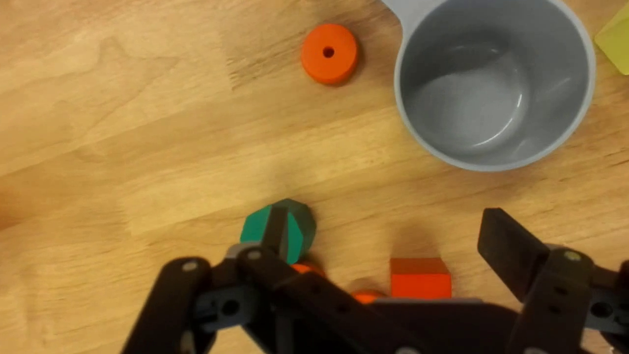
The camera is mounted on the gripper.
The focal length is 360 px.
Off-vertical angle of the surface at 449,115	90°
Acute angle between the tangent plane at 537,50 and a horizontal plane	83°
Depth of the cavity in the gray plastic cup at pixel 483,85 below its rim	2.2 inches
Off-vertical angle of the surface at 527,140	6°
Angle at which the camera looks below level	78°
